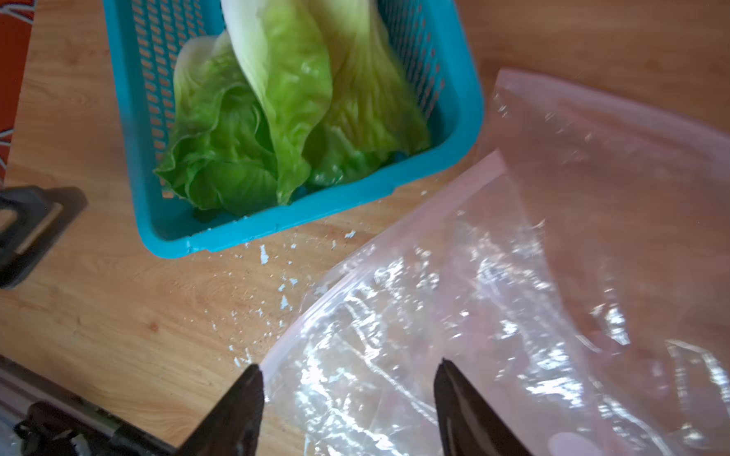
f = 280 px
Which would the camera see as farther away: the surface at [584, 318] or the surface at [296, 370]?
The surface at [296, 370].

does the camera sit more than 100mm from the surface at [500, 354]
Yes.

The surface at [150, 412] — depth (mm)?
332mm.

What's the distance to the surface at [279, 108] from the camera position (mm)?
150mm.

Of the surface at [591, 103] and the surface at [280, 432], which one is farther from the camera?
The surface at [280, 432].

